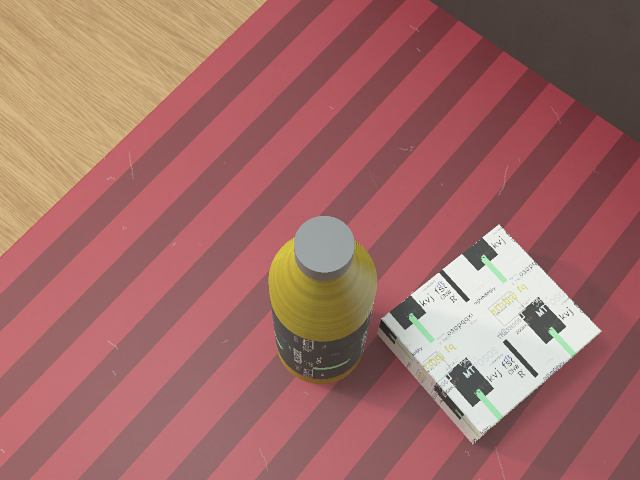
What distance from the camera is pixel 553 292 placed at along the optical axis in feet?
1.94

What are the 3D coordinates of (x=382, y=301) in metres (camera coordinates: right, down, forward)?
(0.043, 0.042, 0.628)

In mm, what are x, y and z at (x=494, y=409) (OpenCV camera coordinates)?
(108, 105, 563)

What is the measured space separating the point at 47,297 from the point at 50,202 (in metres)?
0.96

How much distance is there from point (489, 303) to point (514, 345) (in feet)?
0.10

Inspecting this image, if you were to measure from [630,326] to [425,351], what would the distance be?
0.15 m

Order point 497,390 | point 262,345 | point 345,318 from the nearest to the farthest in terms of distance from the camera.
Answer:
point 345,318 → point 497,390 → point 262,345

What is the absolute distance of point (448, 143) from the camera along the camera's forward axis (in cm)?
67.3

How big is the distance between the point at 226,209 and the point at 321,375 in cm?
14.6

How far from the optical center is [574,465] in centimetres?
58.8

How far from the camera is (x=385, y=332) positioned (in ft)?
1.96

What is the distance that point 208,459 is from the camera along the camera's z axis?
1.928ft

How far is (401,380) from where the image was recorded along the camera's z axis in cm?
60.8

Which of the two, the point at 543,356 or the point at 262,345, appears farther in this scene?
the point at 262,345

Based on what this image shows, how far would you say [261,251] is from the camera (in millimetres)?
641

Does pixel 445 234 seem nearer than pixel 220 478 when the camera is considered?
No

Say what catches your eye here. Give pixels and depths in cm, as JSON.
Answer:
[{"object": "box", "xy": [486, 332], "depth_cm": 58.1}]

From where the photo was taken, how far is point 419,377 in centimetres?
59.8
